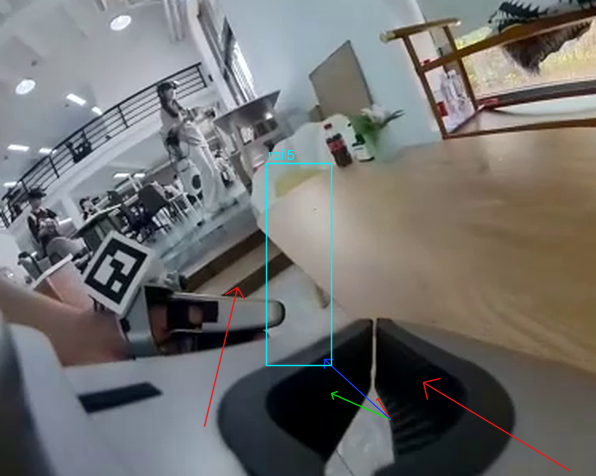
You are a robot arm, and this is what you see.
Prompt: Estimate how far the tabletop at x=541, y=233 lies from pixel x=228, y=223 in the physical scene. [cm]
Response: 203.5 centimeters

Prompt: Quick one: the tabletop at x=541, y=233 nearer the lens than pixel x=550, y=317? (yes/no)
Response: no

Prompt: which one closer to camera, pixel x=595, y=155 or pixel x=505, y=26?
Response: pixel x=595, y=155

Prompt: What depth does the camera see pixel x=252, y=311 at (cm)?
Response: 20.8 centimeters

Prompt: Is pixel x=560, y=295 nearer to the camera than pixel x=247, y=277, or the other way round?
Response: pixel x=560, y=295

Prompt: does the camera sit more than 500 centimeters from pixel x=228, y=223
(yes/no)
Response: no

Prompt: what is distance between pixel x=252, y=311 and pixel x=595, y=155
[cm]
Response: 46.5 centimeters

